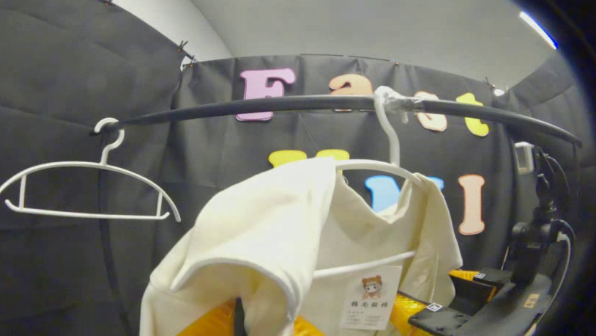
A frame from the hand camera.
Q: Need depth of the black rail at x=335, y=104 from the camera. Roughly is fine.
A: about 24 centimetres
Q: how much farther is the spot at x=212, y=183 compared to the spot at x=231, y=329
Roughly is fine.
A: about 83 centimetres
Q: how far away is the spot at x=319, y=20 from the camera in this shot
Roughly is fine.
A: about 203 centimetres
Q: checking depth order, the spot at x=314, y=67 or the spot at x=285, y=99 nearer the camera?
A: the spot at x=285, y=99
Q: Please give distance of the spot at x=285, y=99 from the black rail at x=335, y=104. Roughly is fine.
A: about 6 centimetres
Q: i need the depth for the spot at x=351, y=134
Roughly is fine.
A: about 98 centimetres
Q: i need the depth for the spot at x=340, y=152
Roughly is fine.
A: about 92 centimetres
